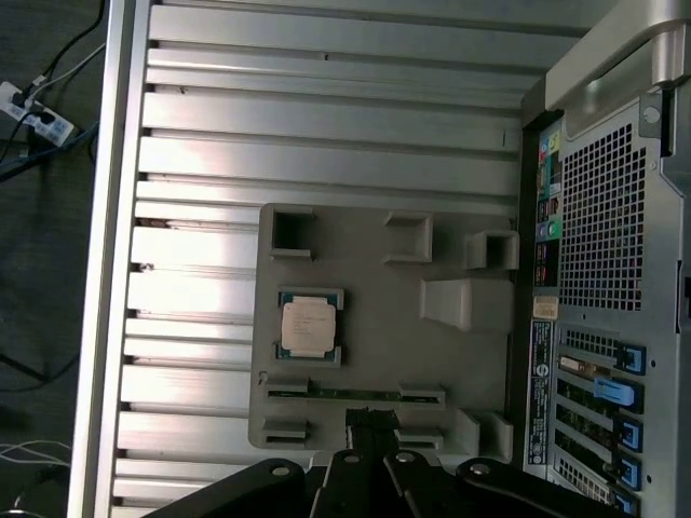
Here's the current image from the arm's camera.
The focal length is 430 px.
The scene depth at the cpu at <310, 325> is 34.7 centimeters.
The picture puts the memory stick at <355, 395> at a depth of 35.4 centimeters.
The range from the camera to the grey tray at <367, 290> is 36.3 centimeters.
Checking the surface at <660, 257> against the surface at <551, 344>, the one with less depth is the surface at <660, 257>.
